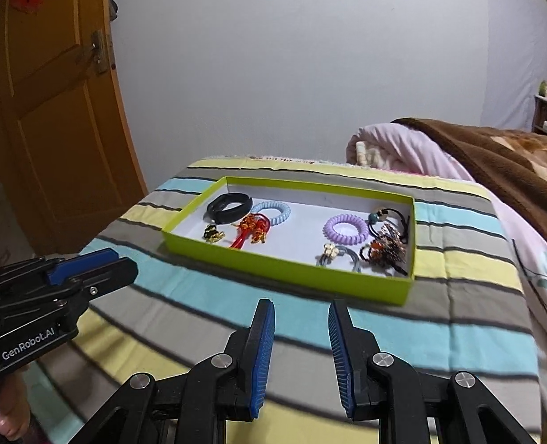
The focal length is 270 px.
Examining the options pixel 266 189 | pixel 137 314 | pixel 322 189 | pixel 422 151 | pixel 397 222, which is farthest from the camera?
pixel 422 151

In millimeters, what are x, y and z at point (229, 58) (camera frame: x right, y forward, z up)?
(-224, 1109, 769)

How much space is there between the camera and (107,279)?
14.3cm

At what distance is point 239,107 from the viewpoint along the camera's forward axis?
1.25 m

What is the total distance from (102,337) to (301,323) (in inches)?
8.09

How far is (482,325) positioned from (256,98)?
1.29m

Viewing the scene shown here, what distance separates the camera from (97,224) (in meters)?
1.16

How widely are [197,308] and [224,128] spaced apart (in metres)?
1.20

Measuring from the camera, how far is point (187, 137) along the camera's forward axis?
130.7cm

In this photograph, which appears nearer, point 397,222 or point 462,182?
point 397,222

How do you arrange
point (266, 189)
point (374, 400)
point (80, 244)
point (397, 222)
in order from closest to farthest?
1. point (374, 400)
2. point (397, 222)
3. point (266, 189)
4. point (80, 244)

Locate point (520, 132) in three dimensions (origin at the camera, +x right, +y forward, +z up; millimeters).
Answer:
(897, 661, 358)

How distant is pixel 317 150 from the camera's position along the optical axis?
4.650ft

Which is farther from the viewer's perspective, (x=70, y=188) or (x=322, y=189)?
(x=70, y=188)

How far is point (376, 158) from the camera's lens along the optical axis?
66.9cm

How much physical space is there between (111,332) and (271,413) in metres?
0.18

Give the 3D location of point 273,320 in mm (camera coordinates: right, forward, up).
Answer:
(-1, 111, -42)

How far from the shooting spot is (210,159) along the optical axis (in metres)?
0.59

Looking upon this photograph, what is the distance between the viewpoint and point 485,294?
20.2cm

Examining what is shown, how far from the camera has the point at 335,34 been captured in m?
1.07

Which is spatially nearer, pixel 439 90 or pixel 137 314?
pixel 137 314

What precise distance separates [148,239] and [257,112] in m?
1.08

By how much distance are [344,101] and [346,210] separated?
3.706ft
